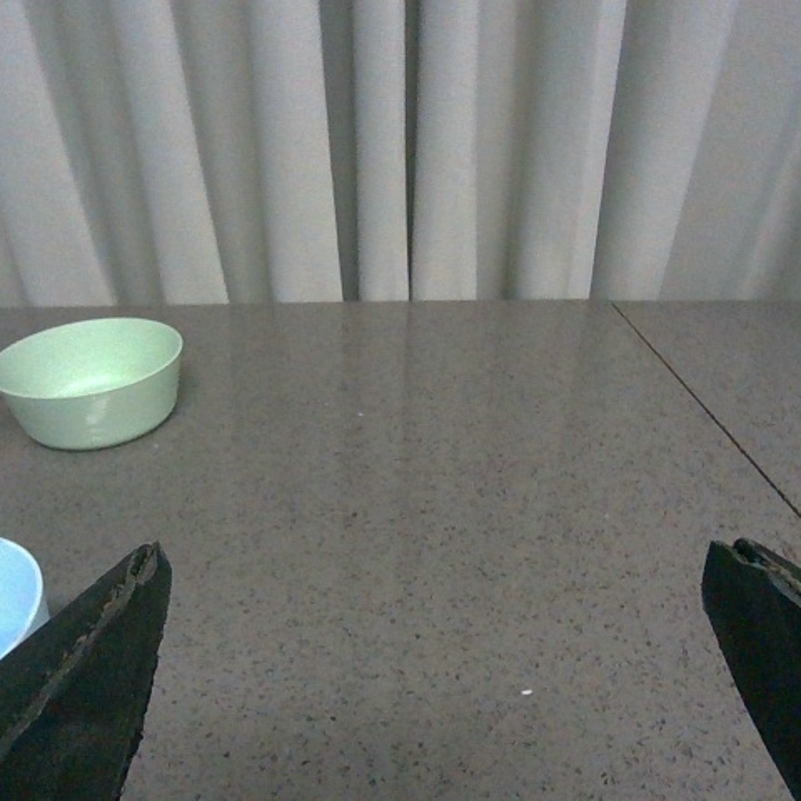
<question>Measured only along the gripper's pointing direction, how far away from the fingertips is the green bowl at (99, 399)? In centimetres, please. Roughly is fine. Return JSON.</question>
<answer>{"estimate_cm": 26}</answer>
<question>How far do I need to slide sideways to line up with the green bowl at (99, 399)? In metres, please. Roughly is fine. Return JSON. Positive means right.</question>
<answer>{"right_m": -0.16}</answer>
